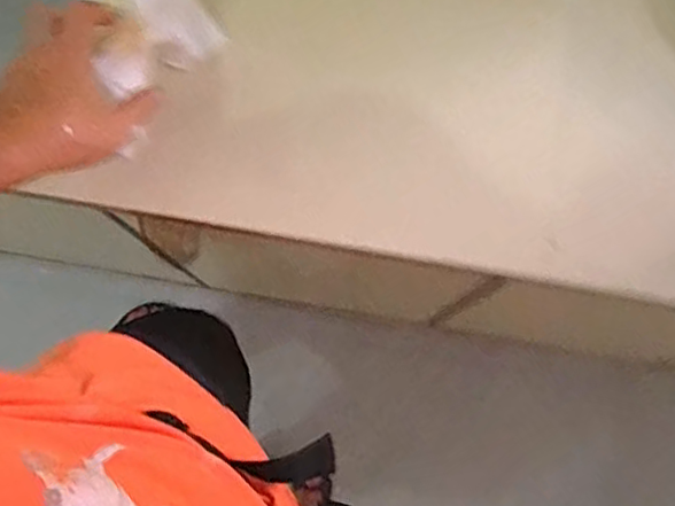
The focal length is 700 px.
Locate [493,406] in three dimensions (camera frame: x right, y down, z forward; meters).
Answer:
(0.323, 0.318, 1.451)

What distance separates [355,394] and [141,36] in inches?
40.59

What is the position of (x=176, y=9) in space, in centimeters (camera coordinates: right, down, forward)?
(-14.2, -21.5, 61.6)

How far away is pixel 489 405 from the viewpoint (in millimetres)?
1453

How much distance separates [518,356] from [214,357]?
0.764 m

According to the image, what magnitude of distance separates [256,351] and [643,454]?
2.584ft

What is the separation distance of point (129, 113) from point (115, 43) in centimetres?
8.4

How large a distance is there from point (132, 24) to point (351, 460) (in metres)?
1.062

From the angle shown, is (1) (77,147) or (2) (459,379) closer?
(1) (77,147)

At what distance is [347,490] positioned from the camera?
140.4 centimetres

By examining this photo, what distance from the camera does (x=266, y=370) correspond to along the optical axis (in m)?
1.492

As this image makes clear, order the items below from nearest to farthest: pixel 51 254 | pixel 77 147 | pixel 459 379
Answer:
pixel 77 147 < pixel 51 254 < pixel 459 379

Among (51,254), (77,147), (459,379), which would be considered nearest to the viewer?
(77,147)

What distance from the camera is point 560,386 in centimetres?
141.5

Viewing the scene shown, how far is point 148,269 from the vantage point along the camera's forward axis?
139.5cm

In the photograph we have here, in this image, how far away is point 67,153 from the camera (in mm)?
494

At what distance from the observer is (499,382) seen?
146.5 centimetres

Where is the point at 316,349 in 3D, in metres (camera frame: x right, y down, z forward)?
(-0.045, 0.207, 1.507)

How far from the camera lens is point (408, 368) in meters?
1.502

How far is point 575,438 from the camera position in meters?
1.369

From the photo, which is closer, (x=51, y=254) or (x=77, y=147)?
(x=77, y=147)

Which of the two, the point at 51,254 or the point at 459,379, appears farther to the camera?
the point at 459,379
